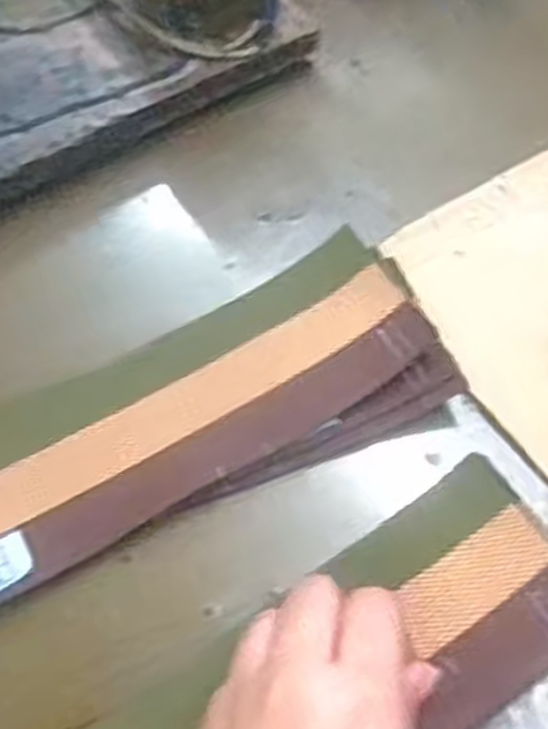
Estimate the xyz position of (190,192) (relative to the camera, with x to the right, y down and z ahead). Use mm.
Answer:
(-41, -85, 452)

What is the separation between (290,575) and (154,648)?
5.8cm

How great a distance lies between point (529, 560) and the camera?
0.33m

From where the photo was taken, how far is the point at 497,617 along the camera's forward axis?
321 millimetres

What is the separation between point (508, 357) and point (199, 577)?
0.541 feet

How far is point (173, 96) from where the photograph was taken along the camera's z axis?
0.46 m

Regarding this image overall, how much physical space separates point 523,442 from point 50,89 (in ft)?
0.94

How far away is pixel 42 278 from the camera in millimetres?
441

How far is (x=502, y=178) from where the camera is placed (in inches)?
17.51

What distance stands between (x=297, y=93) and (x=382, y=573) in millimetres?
279

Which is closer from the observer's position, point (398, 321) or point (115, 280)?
point (398, 321)

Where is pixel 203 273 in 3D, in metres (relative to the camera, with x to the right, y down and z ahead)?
(-0.033, -0.043, 0.436)

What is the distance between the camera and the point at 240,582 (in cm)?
34.8

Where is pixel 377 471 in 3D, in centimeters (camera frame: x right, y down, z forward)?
(4.3, 4.5, 37.3)

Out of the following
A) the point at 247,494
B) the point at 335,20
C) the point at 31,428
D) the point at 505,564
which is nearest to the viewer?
the point at 505,564

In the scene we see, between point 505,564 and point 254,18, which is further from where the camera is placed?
point 254,18

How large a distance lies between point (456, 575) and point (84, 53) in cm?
32.2

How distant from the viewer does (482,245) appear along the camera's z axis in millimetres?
429

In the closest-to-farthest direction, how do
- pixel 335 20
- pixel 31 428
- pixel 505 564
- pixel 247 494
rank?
1. pixel 505 564
2. pixel 247 494
3. pixel 31 428
4. pixel 335 20

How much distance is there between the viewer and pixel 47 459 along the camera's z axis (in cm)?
37.1

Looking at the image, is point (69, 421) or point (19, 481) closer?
point (19, 481)

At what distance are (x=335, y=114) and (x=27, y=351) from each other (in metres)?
0.20

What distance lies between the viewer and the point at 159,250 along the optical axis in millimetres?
441
